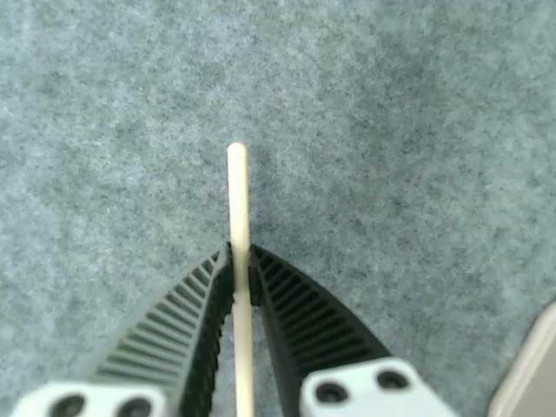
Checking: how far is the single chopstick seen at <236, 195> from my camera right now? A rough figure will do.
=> 122 mm
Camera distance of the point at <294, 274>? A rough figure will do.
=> 107 mm
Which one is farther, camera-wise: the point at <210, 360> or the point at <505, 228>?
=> The point at <505, 228>
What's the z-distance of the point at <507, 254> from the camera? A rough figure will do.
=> 156 mm
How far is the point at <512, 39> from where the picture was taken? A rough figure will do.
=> 143 mm
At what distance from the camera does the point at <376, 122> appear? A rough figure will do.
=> 144 mm
